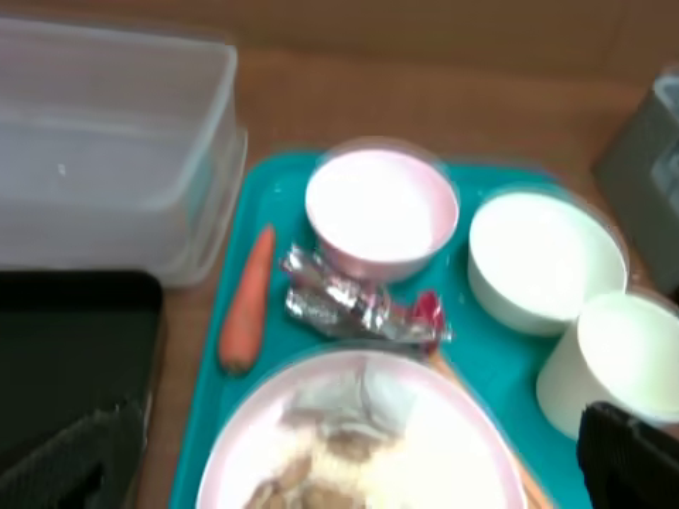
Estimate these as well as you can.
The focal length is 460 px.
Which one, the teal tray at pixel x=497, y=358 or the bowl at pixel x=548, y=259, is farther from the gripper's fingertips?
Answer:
The bowl
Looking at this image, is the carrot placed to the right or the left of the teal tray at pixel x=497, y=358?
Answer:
Left
